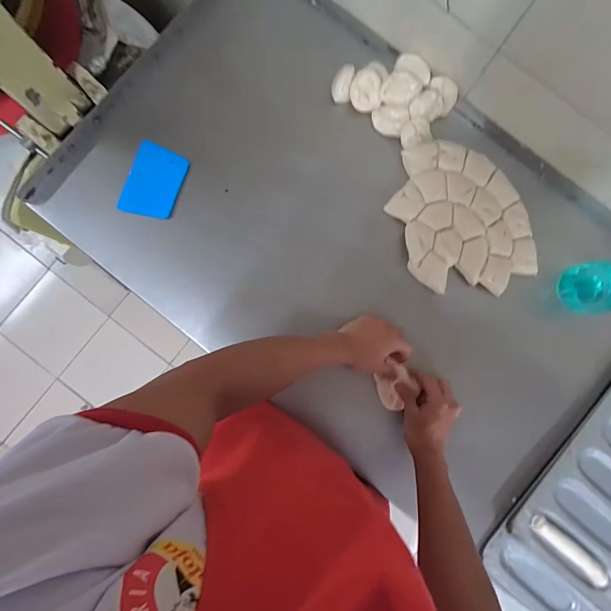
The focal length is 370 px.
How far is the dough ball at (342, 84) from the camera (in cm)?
63.6
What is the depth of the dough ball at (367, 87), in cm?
63.6
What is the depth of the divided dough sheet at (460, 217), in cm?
62.9
